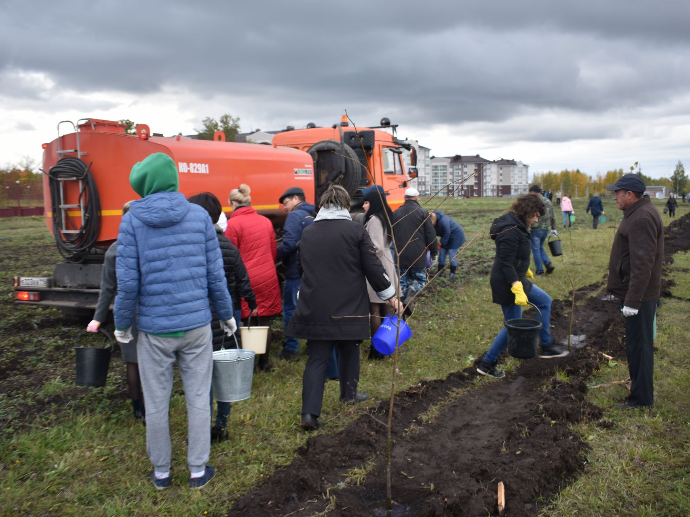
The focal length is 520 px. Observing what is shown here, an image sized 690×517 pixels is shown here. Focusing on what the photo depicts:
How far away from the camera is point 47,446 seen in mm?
3983

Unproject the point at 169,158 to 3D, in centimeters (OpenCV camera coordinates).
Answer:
(-109, -63, 329)

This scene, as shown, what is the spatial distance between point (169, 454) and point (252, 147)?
5.16 m

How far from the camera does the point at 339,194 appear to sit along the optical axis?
4.29 metres

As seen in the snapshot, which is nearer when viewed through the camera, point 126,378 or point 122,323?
point 122,323

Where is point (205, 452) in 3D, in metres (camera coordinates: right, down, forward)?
(-0.92, 1.28, 3.47)

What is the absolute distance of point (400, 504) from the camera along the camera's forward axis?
3.30m

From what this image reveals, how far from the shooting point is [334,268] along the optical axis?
13.7 feet

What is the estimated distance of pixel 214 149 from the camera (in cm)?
687

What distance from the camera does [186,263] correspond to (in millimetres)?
3258

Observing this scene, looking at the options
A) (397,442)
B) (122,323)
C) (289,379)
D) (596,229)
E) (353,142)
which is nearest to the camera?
(122,323)

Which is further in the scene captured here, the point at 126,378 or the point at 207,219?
the point at 126,378

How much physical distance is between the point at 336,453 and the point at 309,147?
272 inches

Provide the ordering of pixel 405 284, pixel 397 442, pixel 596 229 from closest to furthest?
pixel 397 442
pixel 405 284
pixel 596 229

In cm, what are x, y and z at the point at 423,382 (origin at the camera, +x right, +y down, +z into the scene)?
(81, 127, 534)

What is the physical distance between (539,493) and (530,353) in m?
2.03

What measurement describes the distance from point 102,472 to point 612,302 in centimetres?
838

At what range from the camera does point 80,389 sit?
209 inches

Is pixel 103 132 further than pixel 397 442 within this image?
Yes

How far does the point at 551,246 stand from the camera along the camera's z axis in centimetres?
1027

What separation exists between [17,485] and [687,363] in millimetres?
6398

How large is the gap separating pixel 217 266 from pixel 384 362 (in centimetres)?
312

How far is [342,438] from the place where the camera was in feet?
13.3
